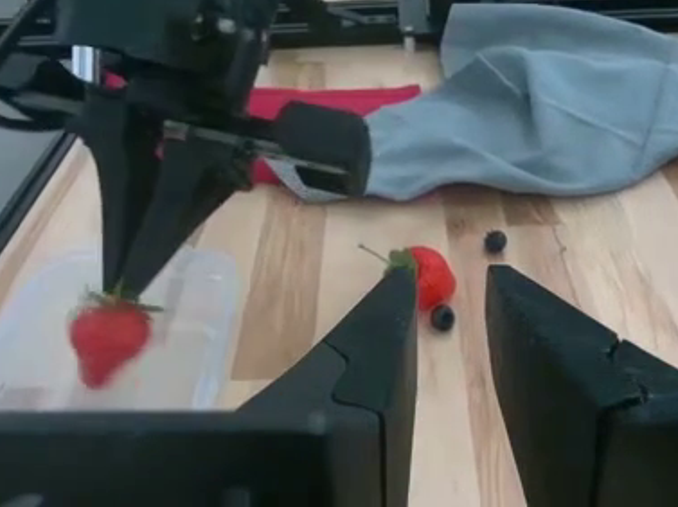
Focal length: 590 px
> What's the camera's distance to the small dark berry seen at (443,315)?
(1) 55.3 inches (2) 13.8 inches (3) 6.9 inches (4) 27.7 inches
(2)
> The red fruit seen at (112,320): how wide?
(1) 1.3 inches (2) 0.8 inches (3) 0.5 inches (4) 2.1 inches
(1)
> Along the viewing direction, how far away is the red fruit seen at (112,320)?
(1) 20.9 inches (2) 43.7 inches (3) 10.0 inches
(3)
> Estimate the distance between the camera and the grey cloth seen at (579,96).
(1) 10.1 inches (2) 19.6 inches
(2)
